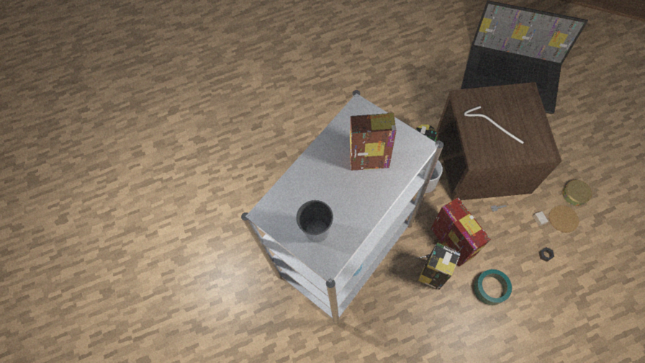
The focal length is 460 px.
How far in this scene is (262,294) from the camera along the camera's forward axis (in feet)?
4.92

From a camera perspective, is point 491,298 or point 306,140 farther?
point 306,140

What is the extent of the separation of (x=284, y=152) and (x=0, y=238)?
1041 millimetres

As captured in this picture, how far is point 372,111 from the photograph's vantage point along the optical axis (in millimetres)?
1107

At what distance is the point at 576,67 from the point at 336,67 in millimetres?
936

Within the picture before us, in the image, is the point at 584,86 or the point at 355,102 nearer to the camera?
the point at 355,102

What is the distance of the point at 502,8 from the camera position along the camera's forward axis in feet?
5.50

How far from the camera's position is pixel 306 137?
5.689ft

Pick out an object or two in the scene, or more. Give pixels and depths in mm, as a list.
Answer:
- coaster (564, 218): 1553 mm
- box (371, 140): 925 mm
- can (576, 192): 1556 mm

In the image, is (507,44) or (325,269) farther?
(507,44)

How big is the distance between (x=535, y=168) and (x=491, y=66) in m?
0.57

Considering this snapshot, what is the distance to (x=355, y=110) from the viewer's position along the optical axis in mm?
1111

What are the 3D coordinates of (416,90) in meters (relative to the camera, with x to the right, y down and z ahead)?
(0.365, -0.354, 1.798)

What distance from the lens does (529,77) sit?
5.849 ft

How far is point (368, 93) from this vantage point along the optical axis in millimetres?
1802

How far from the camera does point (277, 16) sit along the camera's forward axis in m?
1.99

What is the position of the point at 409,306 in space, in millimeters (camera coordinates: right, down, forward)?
(274, 394, 1462)

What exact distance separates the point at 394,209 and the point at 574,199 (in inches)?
29.23
